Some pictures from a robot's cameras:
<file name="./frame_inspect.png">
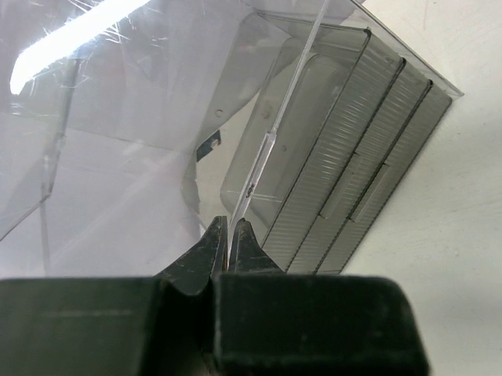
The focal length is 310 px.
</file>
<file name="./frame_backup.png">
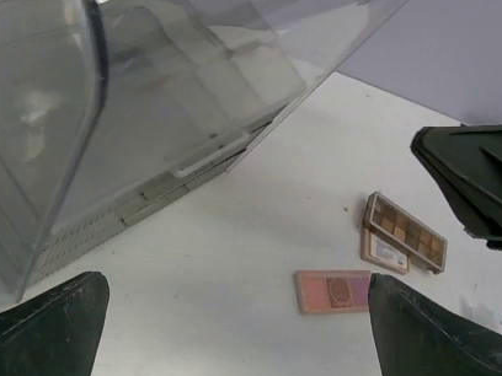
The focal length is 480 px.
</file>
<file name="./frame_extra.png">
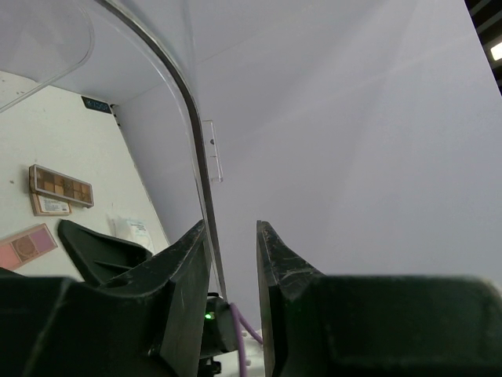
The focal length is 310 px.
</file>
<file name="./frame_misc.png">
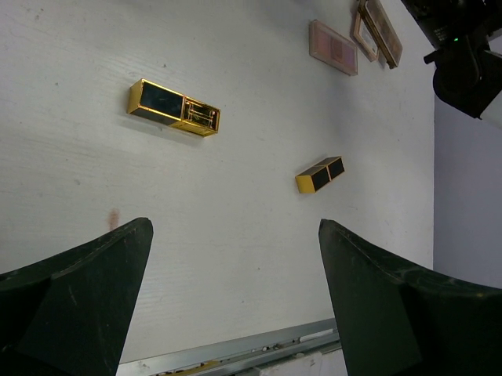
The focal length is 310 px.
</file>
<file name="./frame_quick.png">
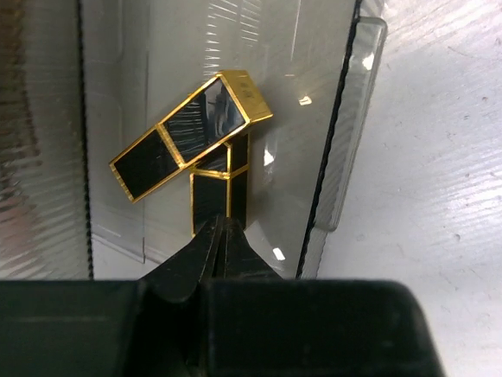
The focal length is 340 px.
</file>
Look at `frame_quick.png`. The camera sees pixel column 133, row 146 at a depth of 15.8 cm.
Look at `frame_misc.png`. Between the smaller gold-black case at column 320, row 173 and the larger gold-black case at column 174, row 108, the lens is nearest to the larger gold-black case.
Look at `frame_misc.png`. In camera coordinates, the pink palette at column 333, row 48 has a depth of 42.5 cm.
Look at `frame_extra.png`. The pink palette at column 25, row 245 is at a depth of 47.1 cm.
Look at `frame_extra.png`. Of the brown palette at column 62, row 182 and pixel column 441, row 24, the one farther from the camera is pixel column 441, row 24.
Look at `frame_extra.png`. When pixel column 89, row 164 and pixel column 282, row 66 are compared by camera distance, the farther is pixel column 282, row 66.
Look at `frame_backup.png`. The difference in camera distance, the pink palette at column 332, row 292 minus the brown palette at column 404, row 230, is -8.3 cm.
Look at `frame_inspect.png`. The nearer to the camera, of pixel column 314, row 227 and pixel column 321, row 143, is pixel column 321, row 143.
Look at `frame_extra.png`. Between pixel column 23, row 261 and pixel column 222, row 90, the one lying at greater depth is pixel column 222, row 90.
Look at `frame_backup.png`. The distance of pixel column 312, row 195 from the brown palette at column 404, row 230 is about 13.2 cm.
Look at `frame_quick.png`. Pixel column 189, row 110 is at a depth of 14.0 cm.
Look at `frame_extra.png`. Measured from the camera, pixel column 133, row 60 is 71.9 cm away.
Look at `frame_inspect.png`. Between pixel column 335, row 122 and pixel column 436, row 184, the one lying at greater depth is pixel column 436, row 184.
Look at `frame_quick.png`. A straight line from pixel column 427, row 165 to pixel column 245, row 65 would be 9.7 cm long.
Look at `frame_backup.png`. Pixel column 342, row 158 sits 63.3 cm from the camera.
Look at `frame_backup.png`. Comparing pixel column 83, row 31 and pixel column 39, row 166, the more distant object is pixel column 39, row 166.
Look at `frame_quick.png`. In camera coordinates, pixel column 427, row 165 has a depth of 14.9 cm.
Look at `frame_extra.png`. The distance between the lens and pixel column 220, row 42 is 80.2 cm.
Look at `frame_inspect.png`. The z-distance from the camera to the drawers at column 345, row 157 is 26.7 cm.
